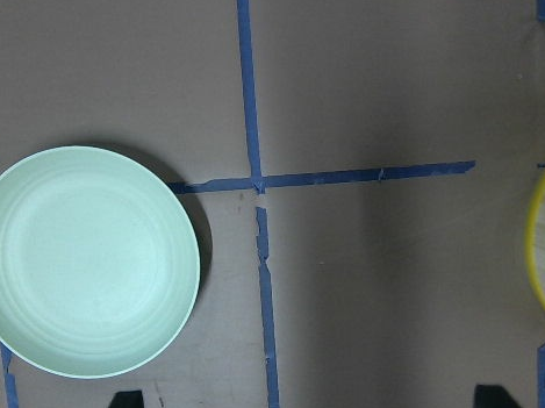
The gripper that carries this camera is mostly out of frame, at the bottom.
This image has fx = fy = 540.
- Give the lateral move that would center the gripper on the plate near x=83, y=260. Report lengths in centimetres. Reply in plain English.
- Relative to the jaws, the side-to-side position of the plate near x=83, y=260 is 17.2cm to the left.
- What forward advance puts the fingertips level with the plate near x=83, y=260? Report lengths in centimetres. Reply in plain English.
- Along where the gripper points, the separation between its tips and the plate near x=83, y=260 is 31.5cm.
